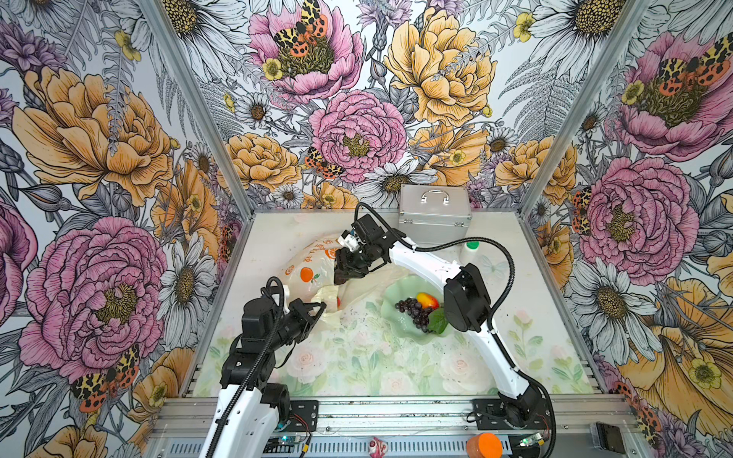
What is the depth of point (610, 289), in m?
0.83
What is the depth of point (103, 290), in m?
0.60
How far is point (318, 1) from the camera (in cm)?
74.8
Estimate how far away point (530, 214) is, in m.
1.26
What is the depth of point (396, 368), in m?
0.84
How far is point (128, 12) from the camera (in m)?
0.68
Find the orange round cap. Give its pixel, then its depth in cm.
(479, 445), 62.6 cm
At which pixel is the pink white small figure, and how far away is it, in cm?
(377, 448), 66.7 cm
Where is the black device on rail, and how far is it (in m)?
(605, 436), 0.705 m
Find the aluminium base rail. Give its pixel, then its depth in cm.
(346, 426), 74.2 cm
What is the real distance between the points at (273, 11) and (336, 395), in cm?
103.5
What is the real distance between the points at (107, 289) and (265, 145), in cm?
64.6
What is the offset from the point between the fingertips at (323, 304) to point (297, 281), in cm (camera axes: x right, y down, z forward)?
-8.5, -5.2, 5.7
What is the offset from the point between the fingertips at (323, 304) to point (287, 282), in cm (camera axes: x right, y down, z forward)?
-11.3, -5.0, 5.5
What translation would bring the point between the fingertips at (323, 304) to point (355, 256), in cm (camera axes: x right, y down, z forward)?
7.8, -12.3, 7.4
